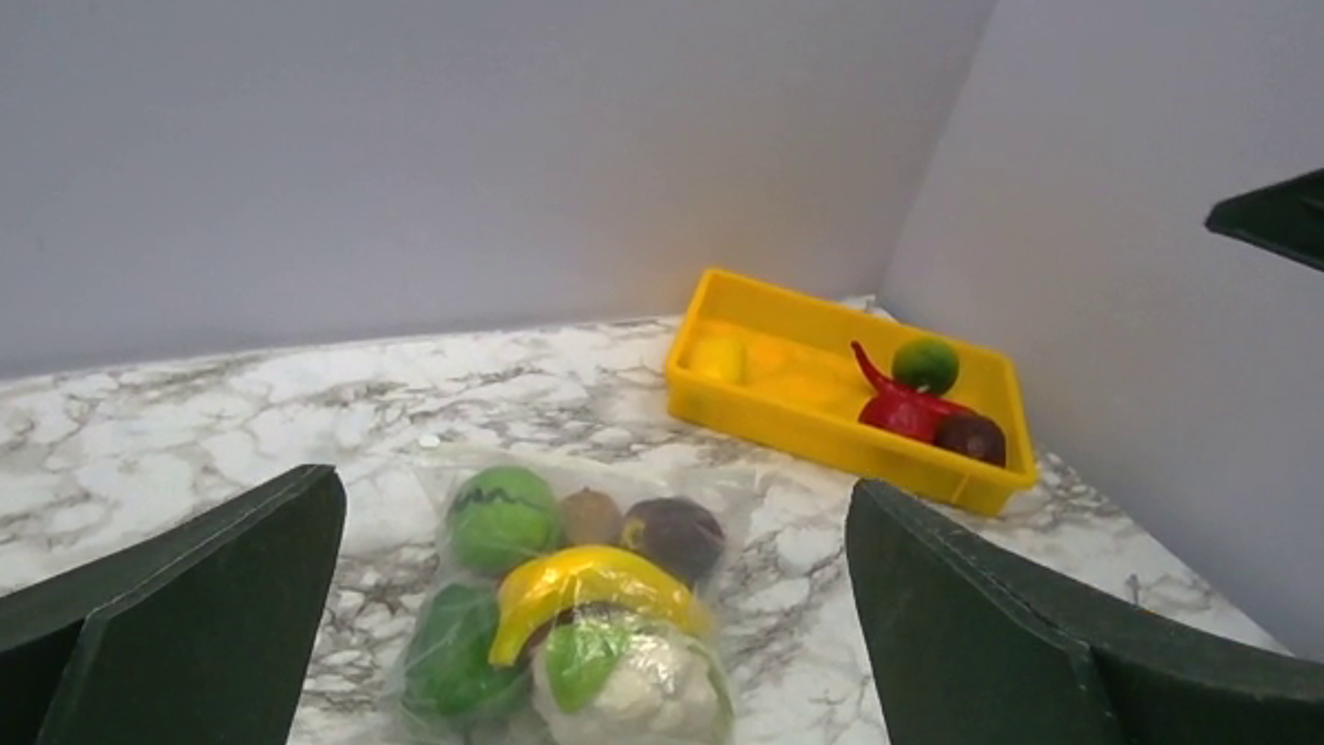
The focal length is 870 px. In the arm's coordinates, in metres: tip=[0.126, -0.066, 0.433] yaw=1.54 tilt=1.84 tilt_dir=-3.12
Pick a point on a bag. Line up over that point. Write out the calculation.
Bag: at (564, 633)
Going straight down, the gripper lands: below the image
Error right in the image ≈ 0.033 m
Error up in the image ≈ 0.236 m
Image right, in the arm's axes = (cos(yaw), sin(yaw)) = (cos(1.54), sin(1.54)) = (0.031, 1.000)
Image up, in the arm's axes = (-sin(yaw), cos(yaw)) = (-1.000, 0.031)
Move = error right × image right + error up × image up = 0.033 × (0.031, 1.000) + 0.236 × (-1.000, 0.031) = (-0.235, 0.040) m
Goal = tip + move = (0.126, -0.066) + (-0.235, 0.040) = (-0.109, -0.026) m
Distance to move = √((-0.235)² + 0.040²) = 0.238 m
Lined up before moving (within 0.02 m)? 0.238 ≥ 0.02, so no
